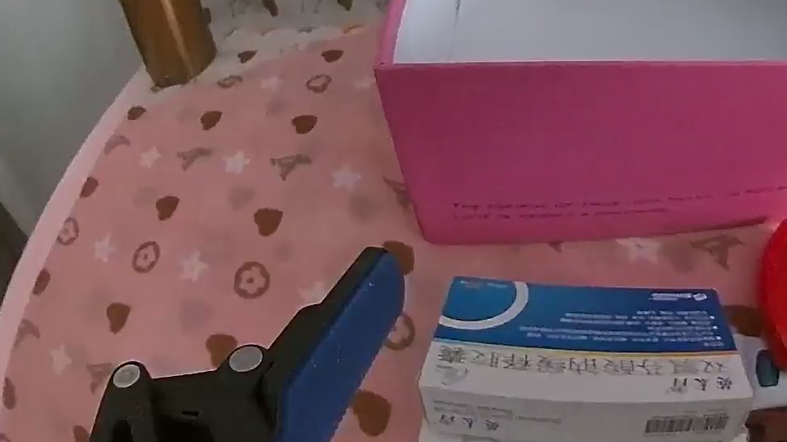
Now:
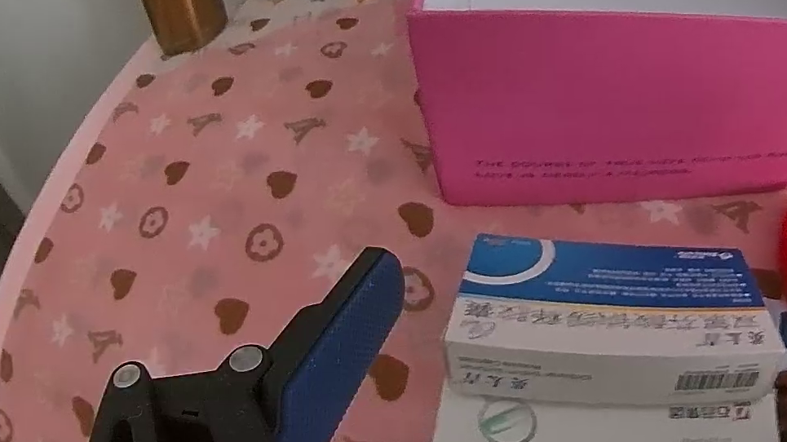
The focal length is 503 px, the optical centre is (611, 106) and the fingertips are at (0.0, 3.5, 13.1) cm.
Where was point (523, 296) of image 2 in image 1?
[495, 341]
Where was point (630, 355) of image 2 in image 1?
[599, 400]
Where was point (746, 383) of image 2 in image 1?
[716, 426]
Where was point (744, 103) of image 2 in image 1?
[720, 144]
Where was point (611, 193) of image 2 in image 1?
[588, 232]
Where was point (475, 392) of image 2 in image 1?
[451, 432]
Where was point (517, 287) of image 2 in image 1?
[490, 332]
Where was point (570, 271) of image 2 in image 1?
[543, 316]
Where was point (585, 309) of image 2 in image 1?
[555, 355]
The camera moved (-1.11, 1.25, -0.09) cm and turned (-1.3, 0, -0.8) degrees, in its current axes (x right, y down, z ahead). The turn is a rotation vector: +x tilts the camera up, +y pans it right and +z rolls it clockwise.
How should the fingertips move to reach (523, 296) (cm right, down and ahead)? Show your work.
In image 1: (495, 341)
Lens distortion: too large to triangulate
Depth ~ 15.9 cm
Right of the camera ~ -2.9 cm
Down from the camera ~ 6.4 cm
From the fingertips = (right, down, depth) - fingertips = (-2.9, 6.4, 15.9) - (0.0, 3.5, 13.1) = (-2.9, 2.9, 2.8) cm
Would the fingertips close on that exact spot? no
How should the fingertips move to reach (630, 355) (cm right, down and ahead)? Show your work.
In image 1: (599, 400)
Lens distortion: too large to triangulate
Depth ~ 13.9 cm
Right of the camera ~ 0.6 cm
Down from the camera ~ 7.5 cm
From the fingertips = (right, down, depth) - fingertips = (0.6, 7.5, 13.9) - (0.0, 3.5, 13.1) = (0.6, 4.0, 0.8) cm
Would the fingertips close on that exact spot? no
